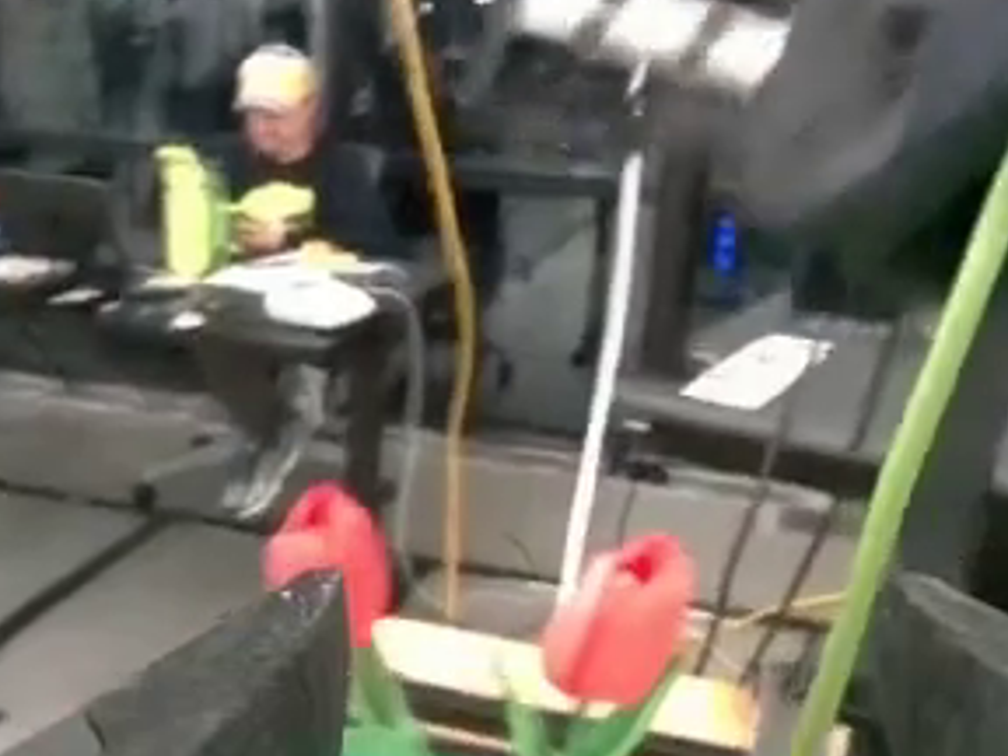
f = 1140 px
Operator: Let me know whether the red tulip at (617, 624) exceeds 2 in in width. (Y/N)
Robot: N
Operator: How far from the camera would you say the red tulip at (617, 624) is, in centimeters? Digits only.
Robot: 27.5
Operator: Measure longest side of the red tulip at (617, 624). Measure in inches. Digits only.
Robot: 1.8
